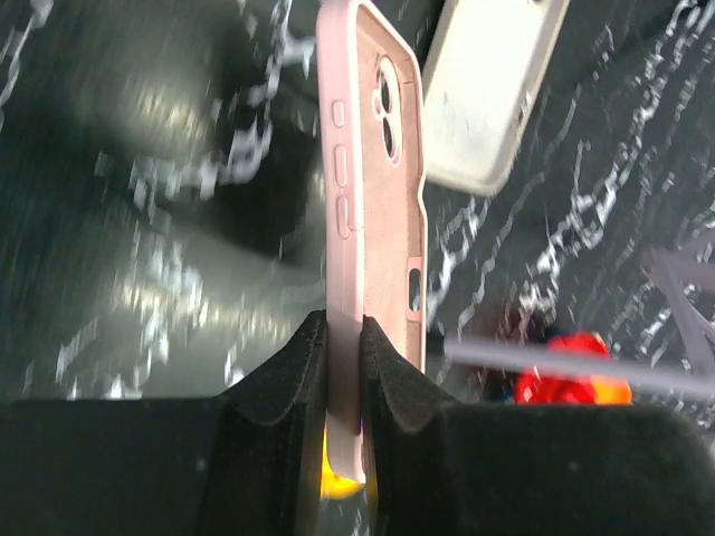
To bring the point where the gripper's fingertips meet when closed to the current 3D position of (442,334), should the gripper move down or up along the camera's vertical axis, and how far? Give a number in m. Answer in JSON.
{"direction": "down", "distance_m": 0.025}

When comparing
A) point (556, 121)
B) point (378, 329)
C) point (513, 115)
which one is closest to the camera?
point (378, 329)

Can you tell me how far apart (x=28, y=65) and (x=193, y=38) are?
60 mm

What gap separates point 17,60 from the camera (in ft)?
0.503

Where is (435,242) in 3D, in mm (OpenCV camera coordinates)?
(54, -18, 274)

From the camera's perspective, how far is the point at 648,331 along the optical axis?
454 millimetres

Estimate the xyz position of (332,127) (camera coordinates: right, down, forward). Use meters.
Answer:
(-0.005, -0.039, 0.118)

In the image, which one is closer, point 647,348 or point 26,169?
point 26,169

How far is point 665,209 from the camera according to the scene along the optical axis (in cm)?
39.0

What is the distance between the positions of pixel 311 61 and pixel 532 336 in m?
0.274

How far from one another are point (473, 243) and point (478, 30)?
0.412 ft

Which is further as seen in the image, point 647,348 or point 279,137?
point 647,348

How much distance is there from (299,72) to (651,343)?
47.1 centimetres

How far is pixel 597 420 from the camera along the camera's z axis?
3.3 cm

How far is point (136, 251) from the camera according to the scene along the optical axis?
0.635ft

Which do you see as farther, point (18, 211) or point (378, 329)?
point (18, 211)

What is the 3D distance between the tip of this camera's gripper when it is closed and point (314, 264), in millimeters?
93

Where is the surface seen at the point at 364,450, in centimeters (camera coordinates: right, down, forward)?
(0.4, 4.8, 11.7)

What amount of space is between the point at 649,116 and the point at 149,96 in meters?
0.354

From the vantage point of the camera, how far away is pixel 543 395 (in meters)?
0.316

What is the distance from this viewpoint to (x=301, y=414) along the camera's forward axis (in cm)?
6.9

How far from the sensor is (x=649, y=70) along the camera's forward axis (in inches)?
12.41

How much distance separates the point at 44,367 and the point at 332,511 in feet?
0.718

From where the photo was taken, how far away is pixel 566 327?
1.238 feet

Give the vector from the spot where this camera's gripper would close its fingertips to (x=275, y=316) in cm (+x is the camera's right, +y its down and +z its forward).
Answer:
(-3.8, 0.6, 8.9)

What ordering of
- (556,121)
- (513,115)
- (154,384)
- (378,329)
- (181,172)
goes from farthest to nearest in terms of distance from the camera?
(556,121) > (513,115) > (154,384) > (181,172) > (378,329)

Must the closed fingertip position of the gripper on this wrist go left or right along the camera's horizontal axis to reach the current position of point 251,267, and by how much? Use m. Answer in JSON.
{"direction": "left", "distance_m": 0.047}
